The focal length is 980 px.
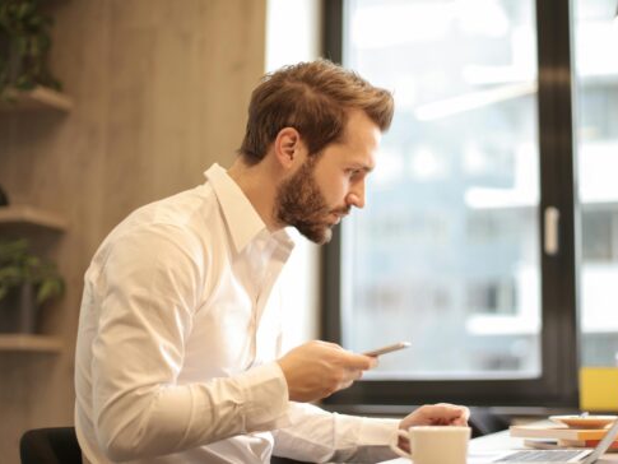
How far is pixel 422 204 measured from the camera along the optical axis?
3638 mm

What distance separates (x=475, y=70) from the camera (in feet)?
11.9

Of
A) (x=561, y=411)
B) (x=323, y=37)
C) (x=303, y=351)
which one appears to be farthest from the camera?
(x=323, y=37)

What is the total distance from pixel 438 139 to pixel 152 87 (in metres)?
1.07

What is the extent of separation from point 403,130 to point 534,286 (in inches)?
30.3

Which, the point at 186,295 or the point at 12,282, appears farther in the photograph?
the point at 12,282

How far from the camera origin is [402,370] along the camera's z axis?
3.57 m

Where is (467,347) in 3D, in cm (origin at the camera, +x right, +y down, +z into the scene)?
(57, 41, 349)

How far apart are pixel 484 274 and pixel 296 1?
1230mm

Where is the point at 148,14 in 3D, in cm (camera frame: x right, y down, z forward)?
(-59, -81, 365)

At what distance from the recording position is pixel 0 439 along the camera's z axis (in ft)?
11.8

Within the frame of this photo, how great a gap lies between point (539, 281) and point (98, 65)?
5.91 feet

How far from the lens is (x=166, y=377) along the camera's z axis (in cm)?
155

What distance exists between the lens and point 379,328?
3632 millimetres

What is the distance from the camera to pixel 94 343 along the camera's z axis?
5.20ft

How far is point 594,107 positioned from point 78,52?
1923 millimetres

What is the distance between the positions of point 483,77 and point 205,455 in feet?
7.23

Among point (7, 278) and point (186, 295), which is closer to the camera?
point (186, 295)

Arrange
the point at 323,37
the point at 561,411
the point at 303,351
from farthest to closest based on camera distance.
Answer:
the point at 323,37 → the point at 561,411 → the point at 303,351

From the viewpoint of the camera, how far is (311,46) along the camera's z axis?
3734 millimetres

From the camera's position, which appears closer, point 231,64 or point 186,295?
point 186,295

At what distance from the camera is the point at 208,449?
182cm

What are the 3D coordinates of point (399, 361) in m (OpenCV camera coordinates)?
(0.33, 0.47, 3.58)
